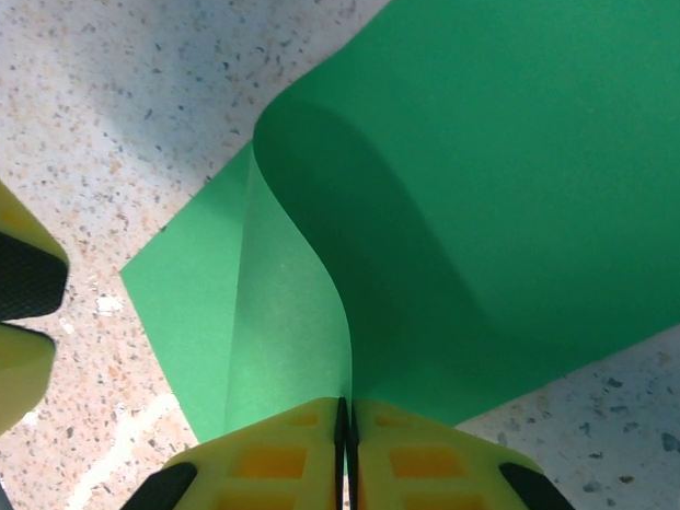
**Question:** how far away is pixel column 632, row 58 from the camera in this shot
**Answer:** The distance from the camera to pixel column 632, row 58 is 8.5 cm.

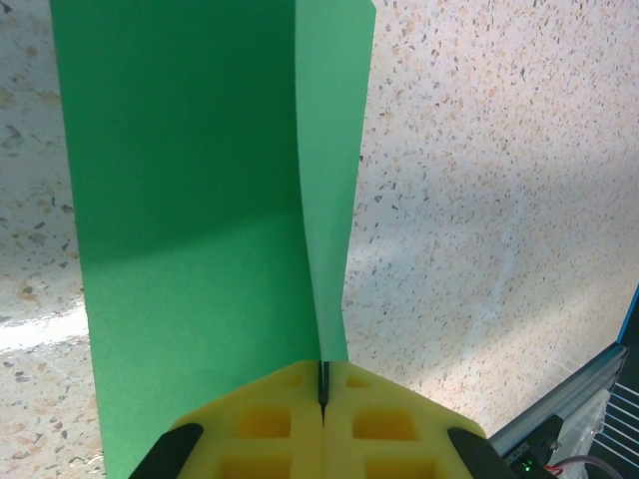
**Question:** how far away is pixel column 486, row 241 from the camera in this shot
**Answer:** The distance from the camera to pixel column 486, row 241 is 23.1 cm.

